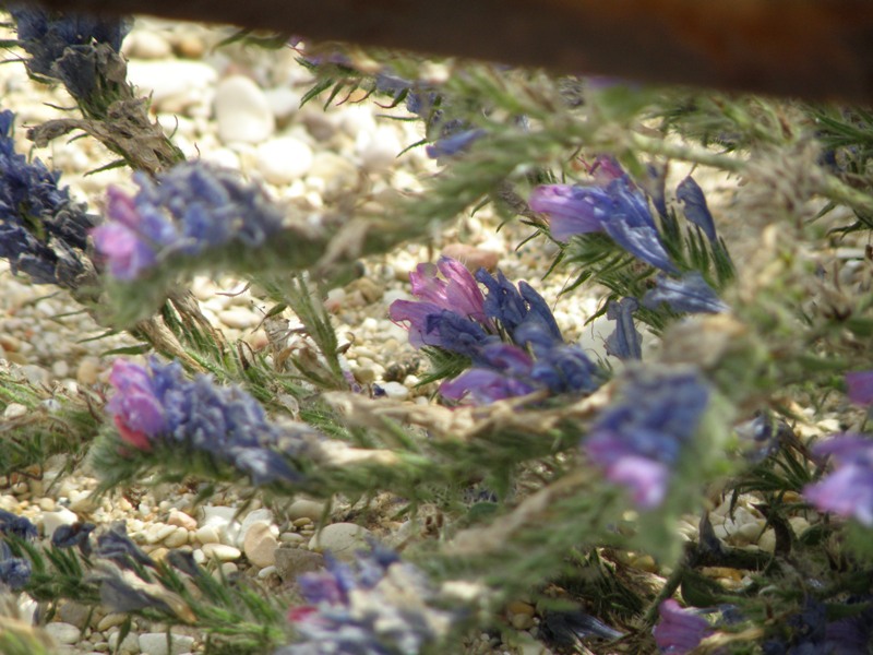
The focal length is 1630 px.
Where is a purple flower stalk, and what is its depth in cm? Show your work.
Location: (491, 332)
Endpoints: (413, 290), (594, 389)
Size in the image = sqrt((594 - 413)^2 + (389 - 290)^2) = 206 px
Actual size: about 4.6 cm
Depth = focal length * actual size / size in the image = 1630 * 4.6 / 206 = 36.4 cm
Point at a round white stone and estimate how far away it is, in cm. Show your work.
Location: (242, 111)
Endpoints: (226, 78), (258, 142)
Size in the image = sqrt((258 - 226)^2 + (142 - 78)^2) = 72 px
Actual size: about 2.5 cm
Depth = focal length * actual size / size in the image = 1630 * 2.5 / 72 = 56.6 cm
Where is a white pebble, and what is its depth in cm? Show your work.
Location: (171, 82)
Endpoints: (128, 79), (214, 83)
Size in the image = sqrt((214 - 128)^2 + (83 - 79)^2) = 86 px
Actual size: about 3.0 cm
Depth = focal length * actual size / size in the image = 1630 * 3.0 / 86 = 56.9 cm
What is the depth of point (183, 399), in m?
0.320
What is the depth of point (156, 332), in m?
0.383
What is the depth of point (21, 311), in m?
0.482
